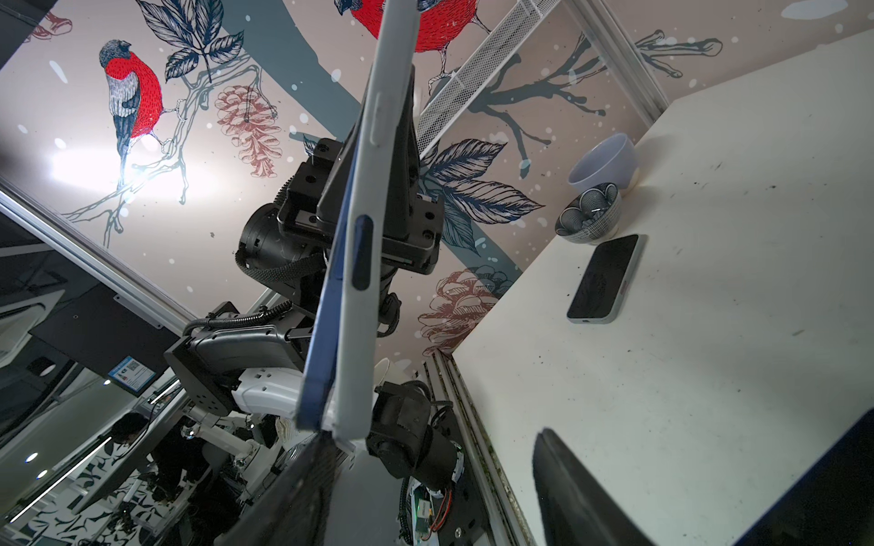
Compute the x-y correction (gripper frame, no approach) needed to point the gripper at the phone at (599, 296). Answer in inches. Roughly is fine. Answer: Right by 9 inches, down by 6 inches.
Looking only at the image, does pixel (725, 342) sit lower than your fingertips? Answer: No.
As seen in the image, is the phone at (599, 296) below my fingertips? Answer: No.
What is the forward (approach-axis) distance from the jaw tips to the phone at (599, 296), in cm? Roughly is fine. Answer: 31 centimetres.
